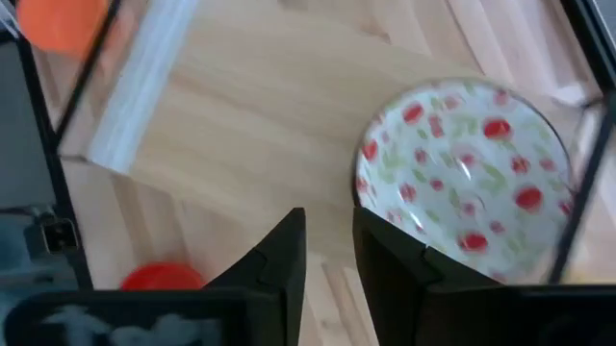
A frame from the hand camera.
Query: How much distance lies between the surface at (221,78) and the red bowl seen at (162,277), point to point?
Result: approx. 28 cm
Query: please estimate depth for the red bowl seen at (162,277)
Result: approx. 41 cm
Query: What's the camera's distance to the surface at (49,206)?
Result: approx. 43 cm
